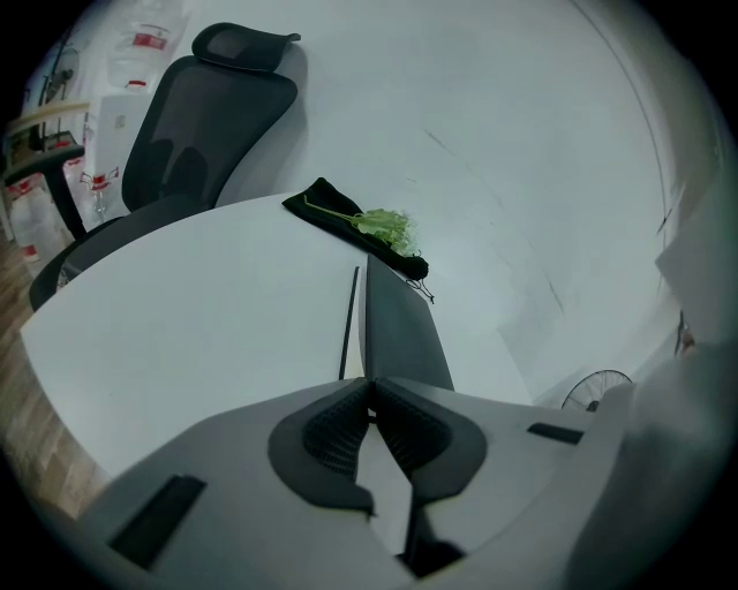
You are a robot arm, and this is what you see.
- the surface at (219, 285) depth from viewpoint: 0.123 m
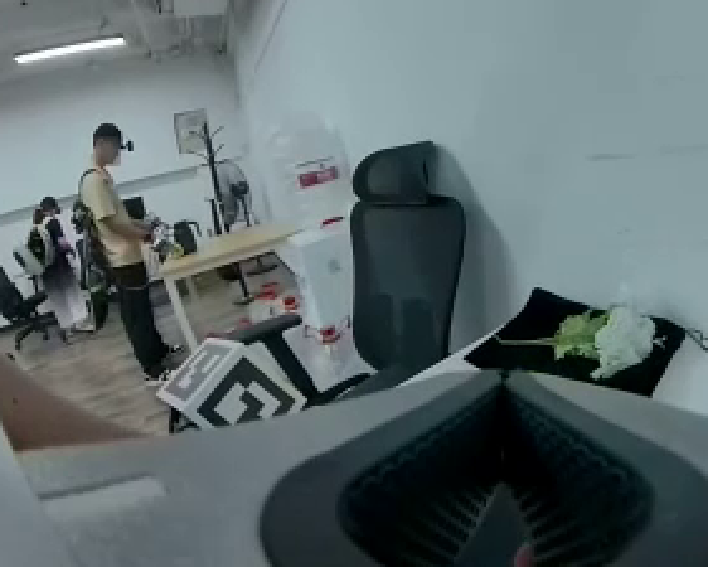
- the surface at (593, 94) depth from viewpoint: 0.465 m
